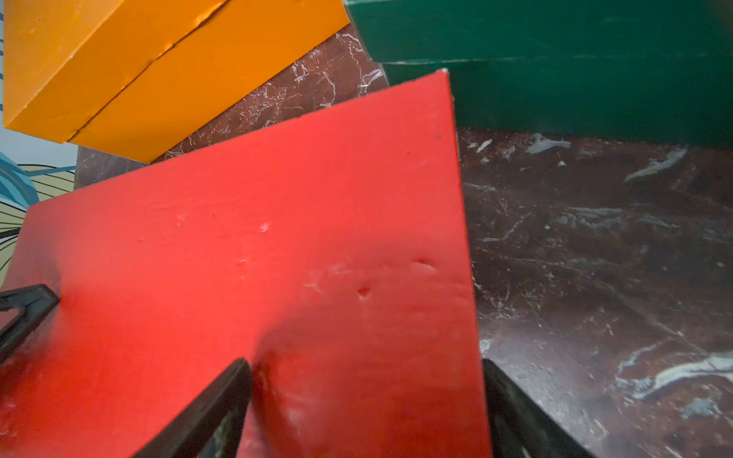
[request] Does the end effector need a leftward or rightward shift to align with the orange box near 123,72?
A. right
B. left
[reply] B.
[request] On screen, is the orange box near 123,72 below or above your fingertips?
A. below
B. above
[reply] B.
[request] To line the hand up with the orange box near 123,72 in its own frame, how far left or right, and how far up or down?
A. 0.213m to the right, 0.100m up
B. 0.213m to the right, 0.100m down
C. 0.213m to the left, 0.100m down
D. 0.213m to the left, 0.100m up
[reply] D.
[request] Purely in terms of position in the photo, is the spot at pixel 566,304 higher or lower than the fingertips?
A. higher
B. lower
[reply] A.
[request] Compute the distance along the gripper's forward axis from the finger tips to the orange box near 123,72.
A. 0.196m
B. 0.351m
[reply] A.
